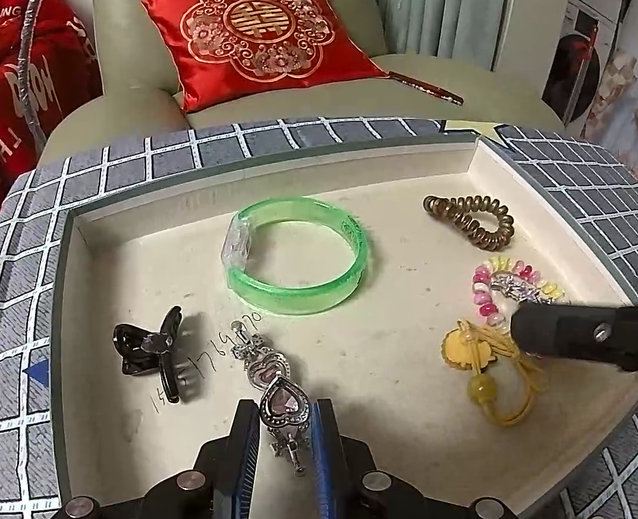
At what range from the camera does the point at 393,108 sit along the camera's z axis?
0.586 m

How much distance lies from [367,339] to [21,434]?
17.5cm

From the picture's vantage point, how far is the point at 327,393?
0.471ft

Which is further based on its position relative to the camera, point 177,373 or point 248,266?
point 248,266

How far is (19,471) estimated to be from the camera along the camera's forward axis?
0.340 ft

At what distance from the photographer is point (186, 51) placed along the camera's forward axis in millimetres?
613

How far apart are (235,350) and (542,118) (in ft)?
2.508

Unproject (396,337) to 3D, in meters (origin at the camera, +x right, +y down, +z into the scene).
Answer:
(0.037, 0.035, 0.165)

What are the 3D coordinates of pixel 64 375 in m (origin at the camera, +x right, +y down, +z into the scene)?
(-0.099, 0.042, 0.113)

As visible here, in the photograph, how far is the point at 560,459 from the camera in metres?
0.126

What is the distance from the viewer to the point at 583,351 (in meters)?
0.099

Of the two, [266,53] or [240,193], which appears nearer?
[240,193]

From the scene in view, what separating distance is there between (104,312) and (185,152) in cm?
16.9

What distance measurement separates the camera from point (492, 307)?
17.4cm

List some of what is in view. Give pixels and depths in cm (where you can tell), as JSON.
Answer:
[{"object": "cream tray", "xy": [163, 209], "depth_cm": 19.8}, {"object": "bronze spiral hair tie", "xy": [469, 219]}, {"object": "green bangle", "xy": [297, 263]}, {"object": "silver heart-pendant chain", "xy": [276, 397]}, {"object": "red cushion", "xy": [258, 34], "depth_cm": 62.9}]

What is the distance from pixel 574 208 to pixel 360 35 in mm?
847

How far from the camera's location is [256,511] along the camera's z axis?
0.356ft

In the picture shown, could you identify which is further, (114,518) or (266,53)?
(266,53)
